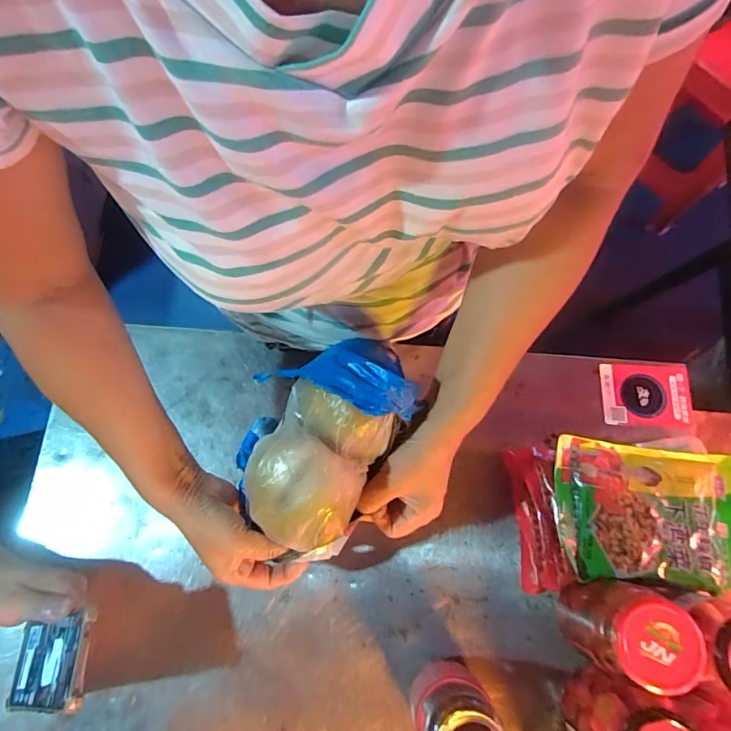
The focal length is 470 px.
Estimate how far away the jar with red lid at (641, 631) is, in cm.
43.8
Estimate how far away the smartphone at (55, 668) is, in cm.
44.0
